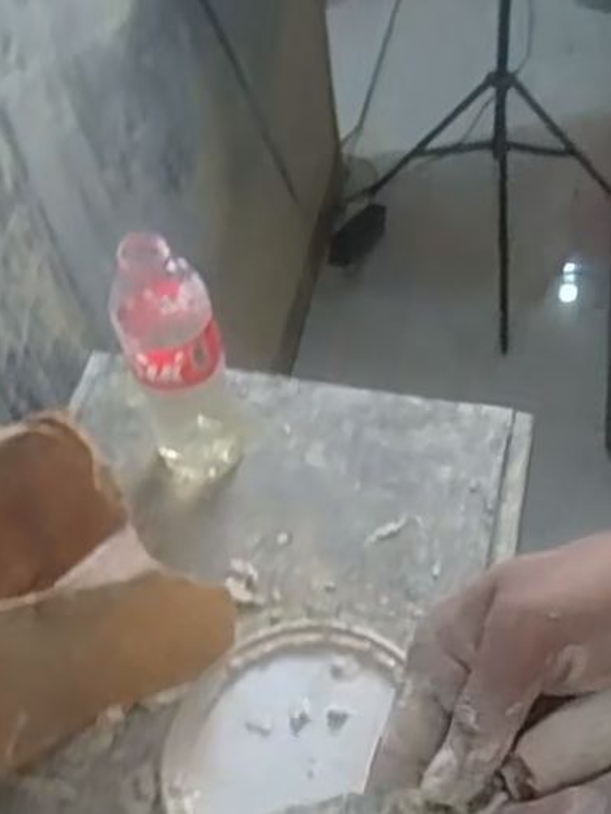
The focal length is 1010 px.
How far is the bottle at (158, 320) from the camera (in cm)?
67.0
